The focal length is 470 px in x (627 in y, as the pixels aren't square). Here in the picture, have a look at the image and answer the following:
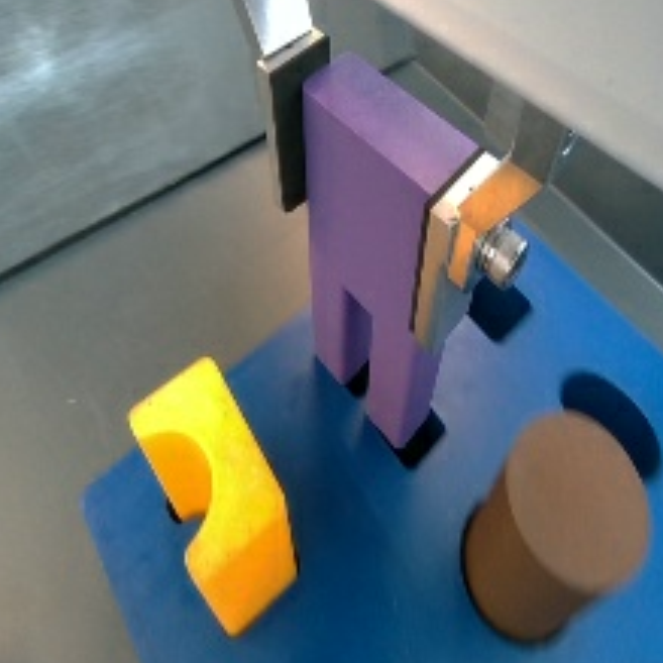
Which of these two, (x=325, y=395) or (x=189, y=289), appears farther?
(x=189, y=289)

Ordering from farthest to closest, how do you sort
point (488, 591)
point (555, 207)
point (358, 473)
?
point (555, 207), point (358, 473), point (488, 591)

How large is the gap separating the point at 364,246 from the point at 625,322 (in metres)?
0.15

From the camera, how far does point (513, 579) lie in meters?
0.14

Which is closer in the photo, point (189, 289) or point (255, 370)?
point (255, 370)

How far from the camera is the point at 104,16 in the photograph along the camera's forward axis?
12.36 inches

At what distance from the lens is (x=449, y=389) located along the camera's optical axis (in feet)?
0.68

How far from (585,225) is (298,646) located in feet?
0.92

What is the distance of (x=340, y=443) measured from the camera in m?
0.20

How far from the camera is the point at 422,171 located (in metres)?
0.12

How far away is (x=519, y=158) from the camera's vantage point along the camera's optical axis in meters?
0.10

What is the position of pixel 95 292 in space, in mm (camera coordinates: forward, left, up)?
(296, 146, 18)

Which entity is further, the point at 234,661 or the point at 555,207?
the point at 555,207

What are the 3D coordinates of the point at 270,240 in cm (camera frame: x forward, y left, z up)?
(31.5, 4.0, 4.5)

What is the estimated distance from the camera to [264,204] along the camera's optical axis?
0.33 metres

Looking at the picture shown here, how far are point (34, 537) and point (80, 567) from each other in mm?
27

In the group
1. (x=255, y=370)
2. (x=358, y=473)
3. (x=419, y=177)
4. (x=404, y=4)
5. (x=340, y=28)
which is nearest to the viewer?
(x=404, y=4)

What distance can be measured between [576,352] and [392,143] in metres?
0.14

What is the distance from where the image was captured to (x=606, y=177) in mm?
306

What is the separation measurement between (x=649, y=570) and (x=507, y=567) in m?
0.07

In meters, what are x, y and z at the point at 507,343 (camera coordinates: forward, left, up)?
(0.217, -0.082, -0.004)

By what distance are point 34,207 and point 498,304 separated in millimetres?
284

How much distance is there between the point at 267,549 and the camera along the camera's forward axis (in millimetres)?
139
